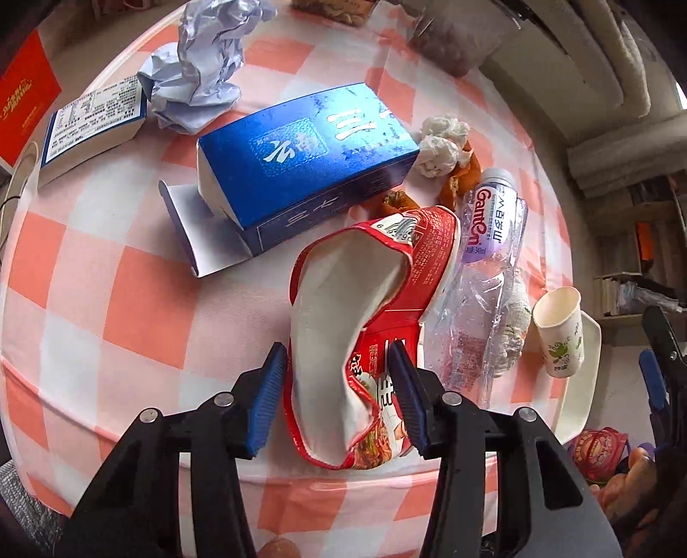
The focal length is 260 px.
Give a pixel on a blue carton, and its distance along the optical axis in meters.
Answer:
(301, 172), 0.110 meters

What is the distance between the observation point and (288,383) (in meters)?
0.110

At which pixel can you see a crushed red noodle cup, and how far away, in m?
(344, 309), 0.101 m

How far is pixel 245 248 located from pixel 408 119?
177 millimetres

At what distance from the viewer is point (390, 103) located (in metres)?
0.186

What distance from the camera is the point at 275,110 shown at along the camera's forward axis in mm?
109

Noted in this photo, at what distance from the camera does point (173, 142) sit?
0.127m

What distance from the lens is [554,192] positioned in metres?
0.289

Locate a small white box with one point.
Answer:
(90, 129)

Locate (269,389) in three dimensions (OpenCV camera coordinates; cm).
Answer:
(-2.5, 3.8, 8.9)

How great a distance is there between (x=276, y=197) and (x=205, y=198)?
0.037 m

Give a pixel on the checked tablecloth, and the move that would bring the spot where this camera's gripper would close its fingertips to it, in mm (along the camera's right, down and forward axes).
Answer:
[129,301], offset (-115, -26, -17)

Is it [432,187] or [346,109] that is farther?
[432,187]

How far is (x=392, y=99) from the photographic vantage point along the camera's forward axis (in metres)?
0.187

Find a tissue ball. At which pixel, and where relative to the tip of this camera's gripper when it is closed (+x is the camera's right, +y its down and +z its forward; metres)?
(442, 142), offset (0.077, -0.138, 0.032)

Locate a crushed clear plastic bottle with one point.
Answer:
(485, 266)

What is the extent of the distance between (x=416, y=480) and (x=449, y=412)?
0.481 feet

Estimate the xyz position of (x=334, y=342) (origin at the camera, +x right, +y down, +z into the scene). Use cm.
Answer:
(-0.1, 2.2, 10.1)

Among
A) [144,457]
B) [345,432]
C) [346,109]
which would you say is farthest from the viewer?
[346,109]

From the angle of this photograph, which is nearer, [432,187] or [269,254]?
[269,254]

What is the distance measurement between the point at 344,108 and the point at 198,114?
84 millimetres

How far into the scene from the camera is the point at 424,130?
0.180 meters

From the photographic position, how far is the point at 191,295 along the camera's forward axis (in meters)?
0.127
